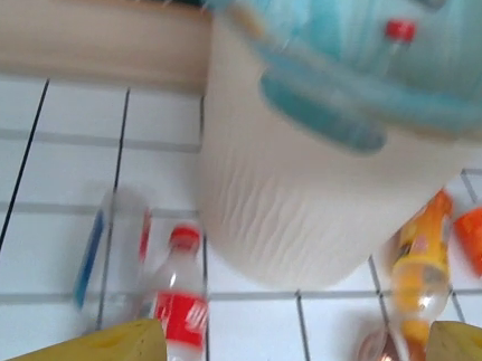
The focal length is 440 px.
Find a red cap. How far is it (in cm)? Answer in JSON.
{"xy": [395, 30], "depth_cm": 45.9}
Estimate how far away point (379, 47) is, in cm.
48.0
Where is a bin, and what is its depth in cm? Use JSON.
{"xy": [303, 189], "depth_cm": 33.0}
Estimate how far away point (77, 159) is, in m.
0.513
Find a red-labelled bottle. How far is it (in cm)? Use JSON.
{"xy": [178, 301], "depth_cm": 38.0}
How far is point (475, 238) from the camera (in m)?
0.551
